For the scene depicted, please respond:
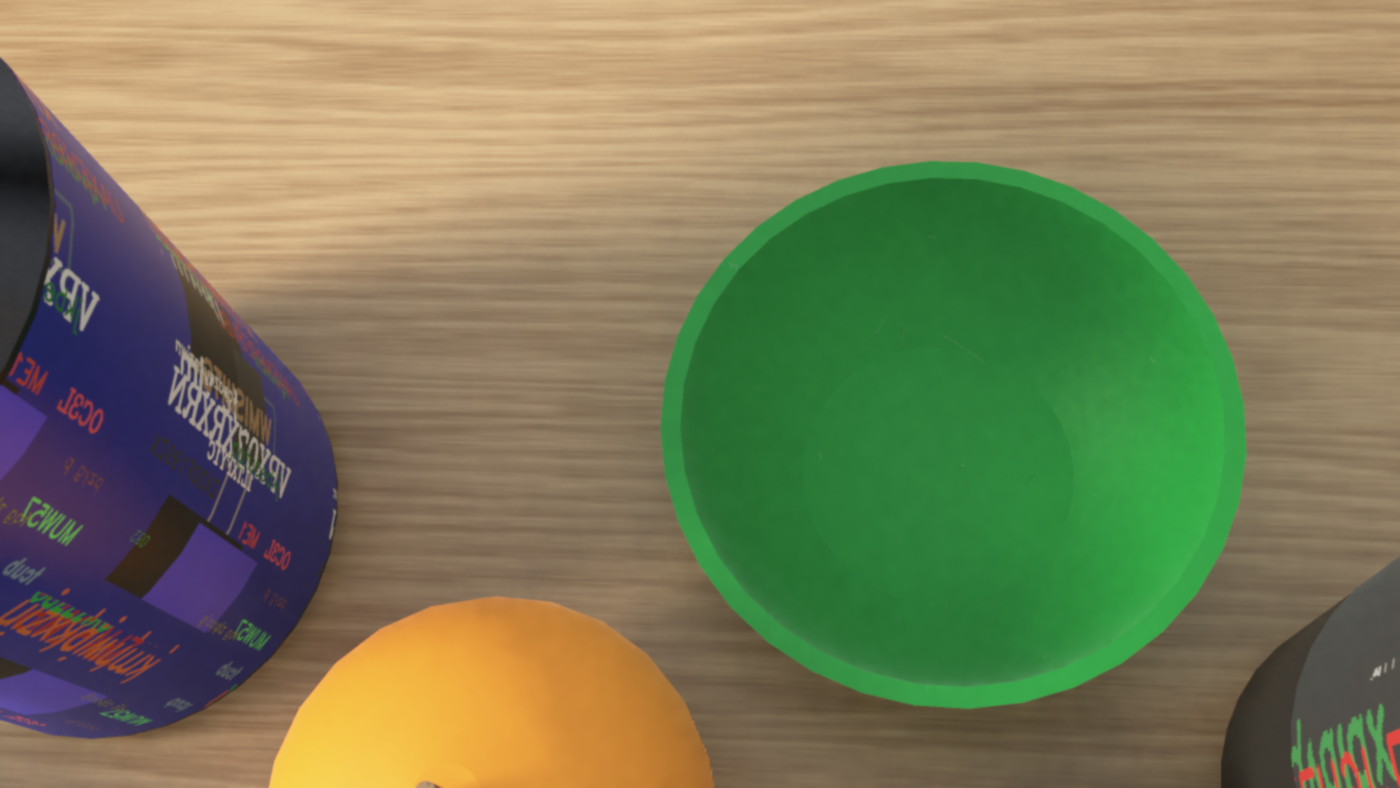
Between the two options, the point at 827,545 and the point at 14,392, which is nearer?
the point at 14,392

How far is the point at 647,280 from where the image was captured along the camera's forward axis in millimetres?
275

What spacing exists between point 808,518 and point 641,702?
5.9 centimetres

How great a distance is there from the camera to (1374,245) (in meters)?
0.27

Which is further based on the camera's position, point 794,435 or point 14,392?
point 794,435

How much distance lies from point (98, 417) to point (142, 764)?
0.312 feet

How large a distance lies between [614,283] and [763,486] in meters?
0.05

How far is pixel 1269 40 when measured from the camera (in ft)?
0.92

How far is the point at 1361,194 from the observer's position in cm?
26.9

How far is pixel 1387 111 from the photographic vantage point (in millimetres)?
274

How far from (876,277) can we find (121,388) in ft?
0.41

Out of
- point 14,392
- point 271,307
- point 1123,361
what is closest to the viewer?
point 14,392

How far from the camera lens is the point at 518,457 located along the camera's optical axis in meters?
0.27

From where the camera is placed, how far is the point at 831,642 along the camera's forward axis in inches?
9.11

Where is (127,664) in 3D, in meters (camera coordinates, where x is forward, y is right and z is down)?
(0.219, -0.081, 0.038)

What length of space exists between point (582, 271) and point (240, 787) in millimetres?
104

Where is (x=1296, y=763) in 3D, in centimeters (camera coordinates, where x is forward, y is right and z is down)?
(19.7, 7.6, 4.7)

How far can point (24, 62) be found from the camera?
30.2cm

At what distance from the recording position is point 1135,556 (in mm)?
235

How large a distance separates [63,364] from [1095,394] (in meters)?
0.16

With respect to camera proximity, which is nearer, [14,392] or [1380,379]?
[14,392]

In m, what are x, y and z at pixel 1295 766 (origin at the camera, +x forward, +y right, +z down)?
(0.197, 0.076, 0.048)

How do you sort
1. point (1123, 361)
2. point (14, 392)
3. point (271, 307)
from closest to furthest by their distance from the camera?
1. point (14, 392)
2. point (1123, 361)
3. point (271, 307)
